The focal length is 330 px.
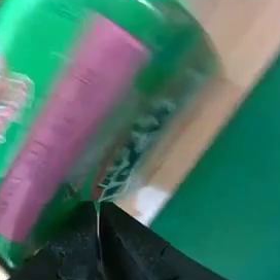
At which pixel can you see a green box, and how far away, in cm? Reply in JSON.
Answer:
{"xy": [64, 124], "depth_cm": 7.3}

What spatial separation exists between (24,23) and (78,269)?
5.4 cm

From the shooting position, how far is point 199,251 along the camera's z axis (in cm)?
22.8

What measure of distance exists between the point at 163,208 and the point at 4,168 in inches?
6.69

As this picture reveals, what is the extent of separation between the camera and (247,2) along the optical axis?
173mm

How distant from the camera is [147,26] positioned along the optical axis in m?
0.072

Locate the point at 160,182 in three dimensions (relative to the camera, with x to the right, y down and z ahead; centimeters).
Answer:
(1.0, 2.3, 18.7)

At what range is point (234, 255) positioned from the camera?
8.75 inches

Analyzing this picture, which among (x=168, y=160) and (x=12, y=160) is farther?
(x=168, y=160)

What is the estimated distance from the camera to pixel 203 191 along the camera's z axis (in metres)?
0.226

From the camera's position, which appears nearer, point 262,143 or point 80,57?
point 80,57

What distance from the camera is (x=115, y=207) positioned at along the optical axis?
0.100 metres

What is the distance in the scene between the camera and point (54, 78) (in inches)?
2.82

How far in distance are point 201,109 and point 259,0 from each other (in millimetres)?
55

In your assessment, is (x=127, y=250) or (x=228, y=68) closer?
(x=127, y=250)

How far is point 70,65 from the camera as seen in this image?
71 mm

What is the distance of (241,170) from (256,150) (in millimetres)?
15

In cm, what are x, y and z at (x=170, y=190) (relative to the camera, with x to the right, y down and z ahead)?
(1.5, 2.8, 18.7)
